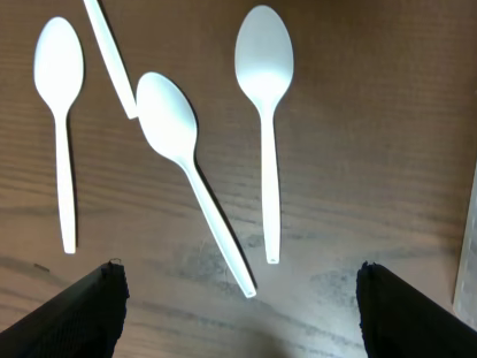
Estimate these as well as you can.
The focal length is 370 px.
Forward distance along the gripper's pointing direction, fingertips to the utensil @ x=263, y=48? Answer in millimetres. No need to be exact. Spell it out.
One hundred seventy-three millimetres.

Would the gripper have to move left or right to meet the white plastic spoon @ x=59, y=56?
Left.

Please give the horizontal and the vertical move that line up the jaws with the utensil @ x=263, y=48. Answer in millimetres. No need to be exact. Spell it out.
Right: seventeen millimetres; up: twenty-six millimetres.

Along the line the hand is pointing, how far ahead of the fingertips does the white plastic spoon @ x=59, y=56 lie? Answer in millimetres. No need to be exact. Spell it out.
One hundred ninety-one millimetres.

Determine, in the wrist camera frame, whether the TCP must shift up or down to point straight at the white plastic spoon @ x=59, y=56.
Up.

